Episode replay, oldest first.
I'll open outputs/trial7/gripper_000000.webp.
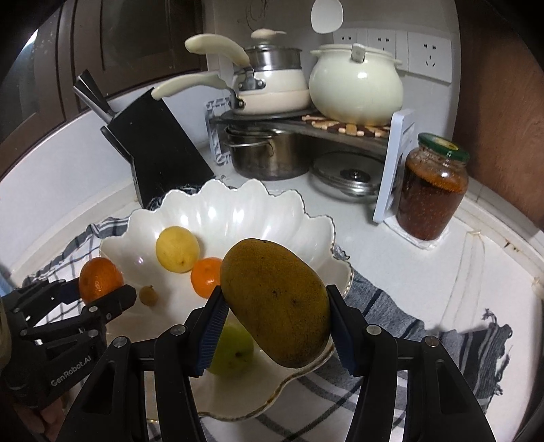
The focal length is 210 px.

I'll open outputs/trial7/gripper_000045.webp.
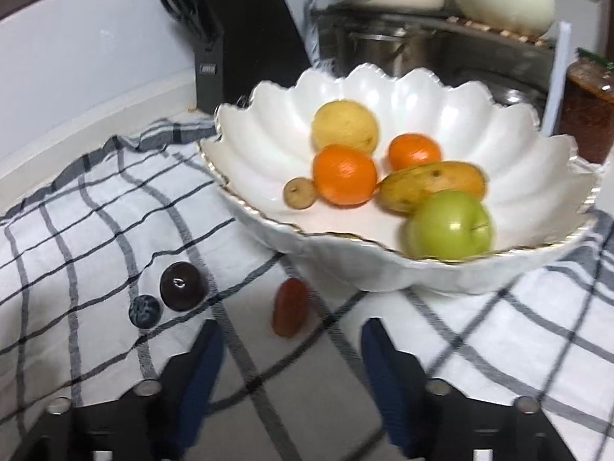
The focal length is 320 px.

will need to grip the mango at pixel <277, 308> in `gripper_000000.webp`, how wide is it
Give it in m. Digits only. 0.047
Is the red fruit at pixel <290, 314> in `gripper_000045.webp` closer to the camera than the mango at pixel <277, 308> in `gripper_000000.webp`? nope
